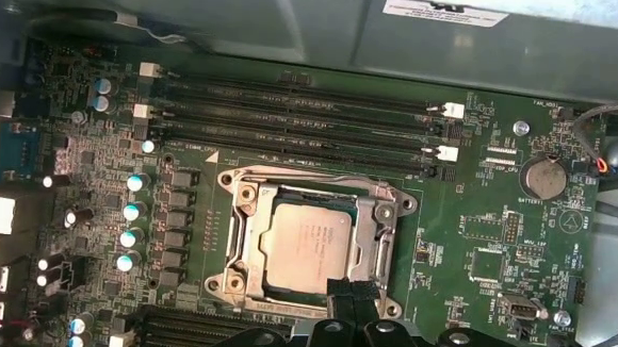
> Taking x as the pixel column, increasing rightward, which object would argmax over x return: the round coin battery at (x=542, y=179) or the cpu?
the round coin battery
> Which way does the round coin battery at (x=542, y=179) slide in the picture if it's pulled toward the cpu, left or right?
left
